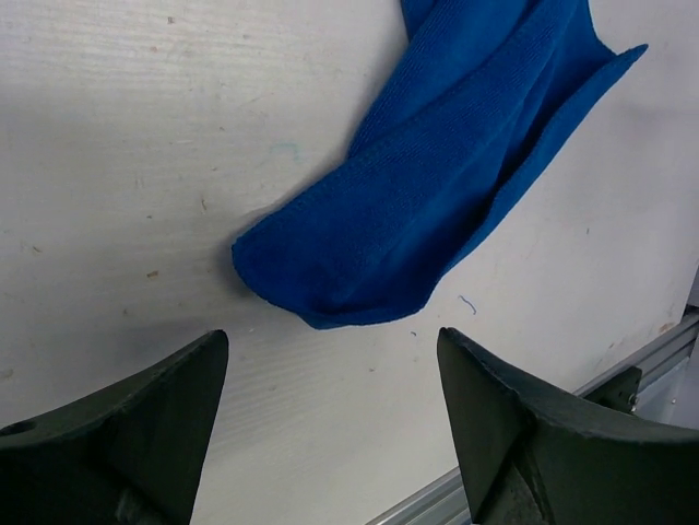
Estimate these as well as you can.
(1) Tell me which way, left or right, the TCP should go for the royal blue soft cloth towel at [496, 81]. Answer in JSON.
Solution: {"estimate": "right"}
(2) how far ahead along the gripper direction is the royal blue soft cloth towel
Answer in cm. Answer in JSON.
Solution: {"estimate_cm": 9.4}
